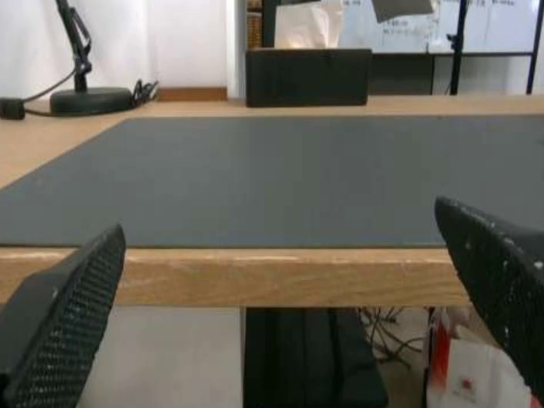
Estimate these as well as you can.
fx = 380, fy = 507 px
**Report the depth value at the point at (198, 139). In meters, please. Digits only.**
0.452

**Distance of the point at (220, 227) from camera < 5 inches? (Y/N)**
N

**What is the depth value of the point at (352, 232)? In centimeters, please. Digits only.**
23.2

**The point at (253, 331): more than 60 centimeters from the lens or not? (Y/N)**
Y

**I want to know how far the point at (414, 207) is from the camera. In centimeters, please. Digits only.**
26.6

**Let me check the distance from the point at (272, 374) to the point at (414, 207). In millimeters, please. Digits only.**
976

